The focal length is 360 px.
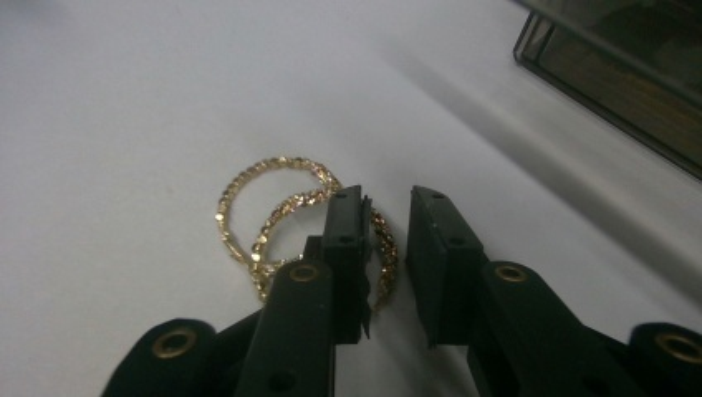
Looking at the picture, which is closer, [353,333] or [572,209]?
[353,333]

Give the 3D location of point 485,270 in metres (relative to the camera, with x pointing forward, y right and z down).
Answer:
(0.069, 0.026, 0.014)

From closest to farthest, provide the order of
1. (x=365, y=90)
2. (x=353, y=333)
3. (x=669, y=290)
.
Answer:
(x=353, y=333), (x=669, y=290), (x=365, y=90)

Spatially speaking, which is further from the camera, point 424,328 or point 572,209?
point 572,209

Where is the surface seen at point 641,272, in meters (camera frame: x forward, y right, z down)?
(0.108, 0.088, 0.022)

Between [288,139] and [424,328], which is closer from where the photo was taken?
[424,328]

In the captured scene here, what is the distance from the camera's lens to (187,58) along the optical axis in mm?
160

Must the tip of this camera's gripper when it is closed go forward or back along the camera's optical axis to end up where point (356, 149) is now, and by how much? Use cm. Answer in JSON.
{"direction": "forward", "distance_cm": 2.1}

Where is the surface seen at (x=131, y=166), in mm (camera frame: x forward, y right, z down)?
(133, -81, -12)

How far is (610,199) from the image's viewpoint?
120 millimetres

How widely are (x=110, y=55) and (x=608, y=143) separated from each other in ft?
0.692

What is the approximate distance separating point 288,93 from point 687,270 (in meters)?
0.148

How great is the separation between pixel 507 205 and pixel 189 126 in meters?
0.122

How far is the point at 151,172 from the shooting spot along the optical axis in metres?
0.131

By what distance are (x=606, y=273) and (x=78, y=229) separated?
6.74 inches

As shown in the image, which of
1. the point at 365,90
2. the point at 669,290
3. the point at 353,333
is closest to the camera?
the point at 353,333

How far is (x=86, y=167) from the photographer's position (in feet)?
0.438

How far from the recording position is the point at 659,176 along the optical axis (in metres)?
0.123

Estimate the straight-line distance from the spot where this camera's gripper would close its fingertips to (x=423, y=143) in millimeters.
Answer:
39

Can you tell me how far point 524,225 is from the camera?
4.59 inches

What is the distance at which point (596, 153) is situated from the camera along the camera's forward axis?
0.422 ft

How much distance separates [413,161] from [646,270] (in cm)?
7.9

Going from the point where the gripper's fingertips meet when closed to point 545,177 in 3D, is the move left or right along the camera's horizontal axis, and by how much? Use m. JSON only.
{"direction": "right", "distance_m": 0.059}

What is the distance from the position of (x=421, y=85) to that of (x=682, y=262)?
4.13 inches

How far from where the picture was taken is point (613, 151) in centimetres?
12.9

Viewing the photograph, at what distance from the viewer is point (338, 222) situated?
0.082m

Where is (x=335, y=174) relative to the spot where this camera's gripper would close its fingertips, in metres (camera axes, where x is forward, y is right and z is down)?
(0.016, -0.014, -0.015)
